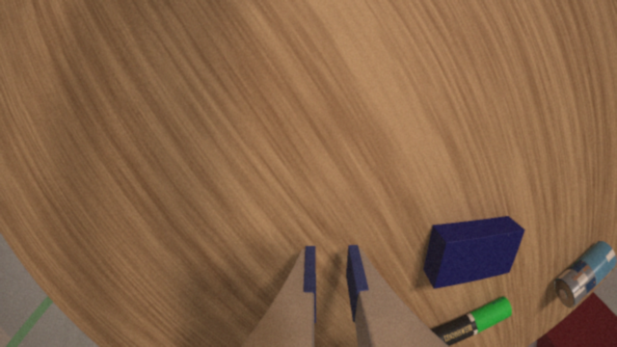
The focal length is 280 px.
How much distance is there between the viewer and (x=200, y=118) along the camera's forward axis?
119 millimetres

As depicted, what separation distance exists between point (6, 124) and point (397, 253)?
28.3 centimetres

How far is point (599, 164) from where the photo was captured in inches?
5.14

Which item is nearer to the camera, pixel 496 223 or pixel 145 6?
pixel 145 6

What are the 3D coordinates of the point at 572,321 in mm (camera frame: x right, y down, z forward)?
(1797, 1008, 1085)

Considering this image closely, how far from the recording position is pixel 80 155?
0.405ft

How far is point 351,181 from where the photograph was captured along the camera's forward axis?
13.1cm

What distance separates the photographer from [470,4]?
0.10 meters

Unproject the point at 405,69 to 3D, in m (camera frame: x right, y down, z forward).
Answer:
(0.043, -0.046, 0.114)

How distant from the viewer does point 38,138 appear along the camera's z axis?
0.12 metres

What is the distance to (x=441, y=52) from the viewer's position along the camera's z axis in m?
0.11

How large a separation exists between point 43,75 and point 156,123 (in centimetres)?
9.3

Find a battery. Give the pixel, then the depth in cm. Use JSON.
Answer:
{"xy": [474, 321], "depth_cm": 15.5}

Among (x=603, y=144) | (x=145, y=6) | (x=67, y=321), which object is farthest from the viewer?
(x=67, y=321)

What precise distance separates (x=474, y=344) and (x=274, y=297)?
0.19m

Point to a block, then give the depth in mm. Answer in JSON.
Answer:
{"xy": [471, 251], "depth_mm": 126}

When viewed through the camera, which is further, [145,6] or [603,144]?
[603,144]

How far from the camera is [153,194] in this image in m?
0.13

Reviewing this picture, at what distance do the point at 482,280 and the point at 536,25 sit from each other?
0.17 metres
